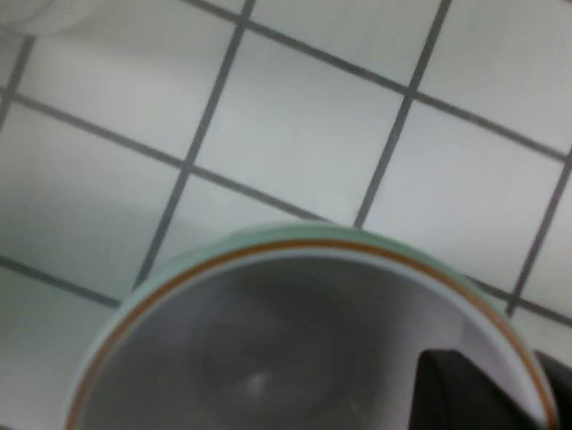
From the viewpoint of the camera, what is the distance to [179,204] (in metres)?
0.166

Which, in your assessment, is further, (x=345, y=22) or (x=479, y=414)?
(x=345, y=22)

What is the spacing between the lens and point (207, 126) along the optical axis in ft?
0.547

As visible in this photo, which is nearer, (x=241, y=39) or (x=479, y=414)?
(x=479, y=414)

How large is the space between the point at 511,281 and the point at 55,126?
0.124m

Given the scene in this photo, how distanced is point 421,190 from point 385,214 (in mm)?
11

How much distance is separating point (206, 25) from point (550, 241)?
0.347 ft

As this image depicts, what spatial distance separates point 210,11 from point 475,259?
93 millimetres

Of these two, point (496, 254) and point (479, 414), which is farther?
point (496, 254)

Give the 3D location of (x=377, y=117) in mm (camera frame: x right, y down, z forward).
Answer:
(24, -25, 173)

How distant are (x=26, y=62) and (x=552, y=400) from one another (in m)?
0.136

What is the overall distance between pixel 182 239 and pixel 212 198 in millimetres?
13

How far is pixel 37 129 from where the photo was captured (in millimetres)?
161

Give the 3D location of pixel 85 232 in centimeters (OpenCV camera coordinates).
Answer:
(-5.0, 0.4, 16.2)

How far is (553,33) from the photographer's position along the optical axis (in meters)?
0.180

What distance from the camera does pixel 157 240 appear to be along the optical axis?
0.541 feet

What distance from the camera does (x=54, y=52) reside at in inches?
6.35

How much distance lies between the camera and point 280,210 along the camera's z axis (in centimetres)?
17.0

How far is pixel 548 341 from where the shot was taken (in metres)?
0.180

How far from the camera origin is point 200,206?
6.55 inches

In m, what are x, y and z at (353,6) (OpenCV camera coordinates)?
(0.017, -0.053, 0.172)
